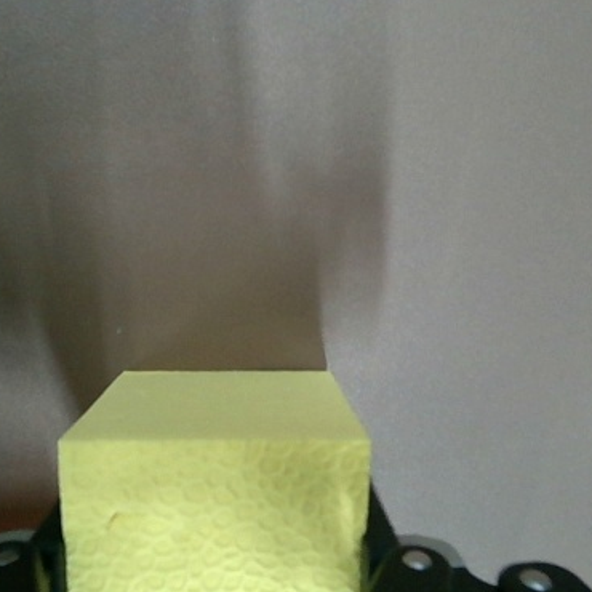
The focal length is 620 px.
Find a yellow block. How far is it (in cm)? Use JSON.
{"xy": [213, 488], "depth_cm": 12.0}
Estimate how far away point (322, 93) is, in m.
0.152
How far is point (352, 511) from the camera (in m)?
0.122
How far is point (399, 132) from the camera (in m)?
0.157
